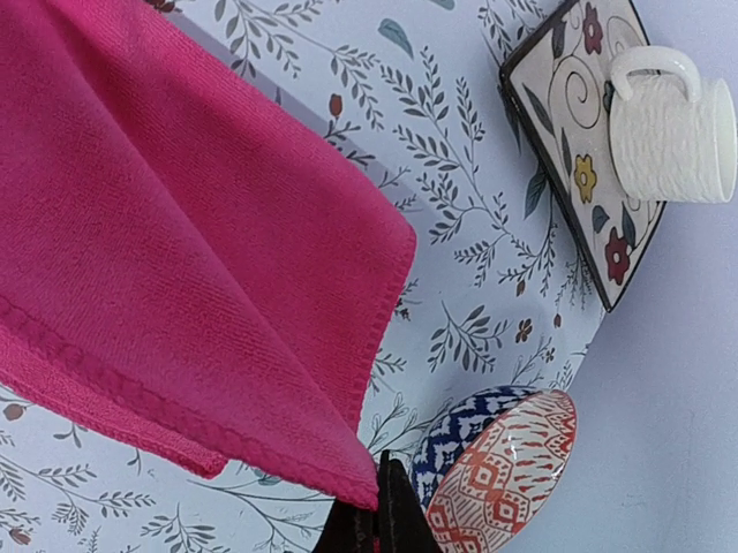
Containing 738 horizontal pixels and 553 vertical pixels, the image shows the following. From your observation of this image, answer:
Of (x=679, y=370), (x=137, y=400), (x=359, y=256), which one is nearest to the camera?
(x=137, y=400)

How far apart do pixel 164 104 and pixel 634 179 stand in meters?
0.29

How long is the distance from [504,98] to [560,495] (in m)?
0.32

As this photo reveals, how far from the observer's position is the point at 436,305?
200mm

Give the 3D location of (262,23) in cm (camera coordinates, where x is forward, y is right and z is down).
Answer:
(13.1, -4.3, -10.0)

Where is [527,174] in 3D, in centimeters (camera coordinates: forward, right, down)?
(21.6, 9.3, -5.9)

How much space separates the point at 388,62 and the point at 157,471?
21.3cm

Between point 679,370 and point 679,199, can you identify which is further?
point 679,370

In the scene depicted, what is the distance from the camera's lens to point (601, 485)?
0.26 metres

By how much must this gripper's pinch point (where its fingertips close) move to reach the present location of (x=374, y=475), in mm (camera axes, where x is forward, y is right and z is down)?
(-12, -1, -6)

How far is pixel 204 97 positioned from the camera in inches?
4.65

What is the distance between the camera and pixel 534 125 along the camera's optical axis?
187mm

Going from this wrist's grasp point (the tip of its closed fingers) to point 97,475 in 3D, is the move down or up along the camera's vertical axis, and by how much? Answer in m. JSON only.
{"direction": "down", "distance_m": 0.038}

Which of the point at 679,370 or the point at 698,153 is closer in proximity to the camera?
the point at 698,153

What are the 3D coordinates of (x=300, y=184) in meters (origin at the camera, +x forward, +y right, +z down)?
(0.141, -0.026, -0.033)

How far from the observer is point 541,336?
9.99 inches

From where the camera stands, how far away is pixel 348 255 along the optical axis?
0.15 meters

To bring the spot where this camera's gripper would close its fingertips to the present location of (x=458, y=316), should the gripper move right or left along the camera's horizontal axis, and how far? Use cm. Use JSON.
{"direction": "right", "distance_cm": 4.6}

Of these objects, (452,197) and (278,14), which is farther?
(452,197)

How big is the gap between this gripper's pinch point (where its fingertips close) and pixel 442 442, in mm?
84

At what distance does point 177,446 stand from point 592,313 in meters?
0.30

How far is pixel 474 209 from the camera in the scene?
7.89 inches

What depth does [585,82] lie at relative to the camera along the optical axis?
0.22m

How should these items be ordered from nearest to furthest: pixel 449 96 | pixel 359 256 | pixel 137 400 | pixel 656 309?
1. pixel 137 400
2. pixel 359 256
3. pixel 449 96
4. pixel 656 309

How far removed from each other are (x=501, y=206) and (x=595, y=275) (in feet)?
0.32

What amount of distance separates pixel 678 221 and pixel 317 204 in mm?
374

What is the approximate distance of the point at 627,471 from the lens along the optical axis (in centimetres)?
25.4
